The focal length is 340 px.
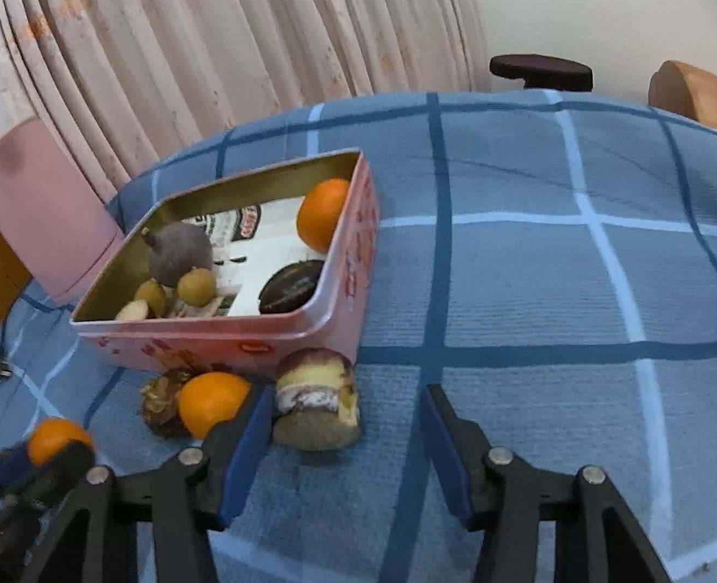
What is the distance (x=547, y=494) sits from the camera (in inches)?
2.43

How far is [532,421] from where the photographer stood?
0.11 metres

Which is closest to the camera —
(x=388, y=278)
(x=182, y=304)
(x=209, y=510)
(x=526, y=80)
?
(x=209, y=510)

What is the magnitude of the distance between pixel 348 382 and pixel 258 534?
0.248ft

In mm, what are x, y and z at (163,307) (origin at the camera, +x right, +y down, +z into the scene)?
(-138, 10, 207)

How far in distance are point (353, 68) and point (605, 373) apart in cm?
143.3

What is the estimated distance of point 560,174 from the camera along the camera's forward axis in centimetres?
20.1

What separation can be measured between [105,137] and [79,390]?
0.91m

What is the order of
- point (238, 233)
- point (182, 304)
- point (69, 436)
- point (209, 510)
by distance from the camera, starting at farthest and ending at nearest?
1. point (238, 233)
2. point (182, 304)
3. point (69, 436)
4. point (209, 510)

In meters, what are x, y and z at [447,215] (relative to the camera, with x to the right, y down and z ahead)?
(0.060, -0.052, 0.216)

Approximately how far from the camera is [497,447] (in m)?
0.08

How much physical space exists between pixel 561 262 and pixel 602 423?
0.10 m

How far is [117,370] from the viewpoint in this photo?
0.19 meters

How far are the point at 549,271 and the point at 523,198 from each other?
7.0 centimetres

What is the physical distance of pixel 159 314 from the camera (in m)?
0.20

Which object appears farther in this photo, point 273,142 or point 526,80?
point 526,80

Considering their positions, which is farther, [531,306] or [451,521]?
[531,306]

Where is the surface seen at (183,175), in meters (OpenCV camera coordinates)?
(-0.189, -0.129, 0.313)

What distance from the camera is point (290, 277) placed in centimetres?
16.4

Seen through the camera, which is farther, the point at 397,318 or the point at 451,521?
the point at 397,318

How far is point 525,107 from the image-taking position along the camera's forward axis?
0.21m

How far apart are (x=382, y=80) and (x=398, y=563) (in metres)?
1.65

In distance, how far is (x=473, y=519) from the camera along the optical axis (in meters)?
0.06
